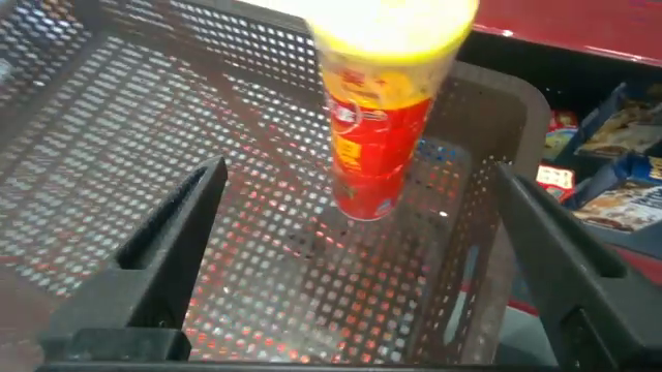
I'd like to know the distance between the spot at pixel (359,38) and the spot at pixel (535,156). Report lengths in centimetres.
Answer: about 20.0 centimetres
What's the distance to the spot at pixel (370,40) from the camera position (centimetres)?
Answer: about 12.3 centimetres
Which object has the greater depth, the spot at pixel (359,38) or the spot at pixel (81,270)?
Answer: the spot at pixel (81,270)
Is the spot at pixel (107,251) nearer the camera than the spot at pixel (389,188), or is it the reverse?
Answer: the spot at pixel (389,188)
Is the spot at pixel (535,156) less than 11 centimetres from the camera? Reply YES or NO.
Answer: NO
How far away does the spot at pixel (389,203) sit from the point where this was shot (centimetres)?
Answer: about 28.1 centimetres
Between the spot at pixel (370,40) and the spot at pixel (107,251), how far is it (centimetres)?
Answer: about 30.8 centimetres
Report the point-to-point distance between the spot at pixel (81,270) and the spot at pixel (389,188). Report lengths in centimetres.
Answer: about 28.5 centimetres
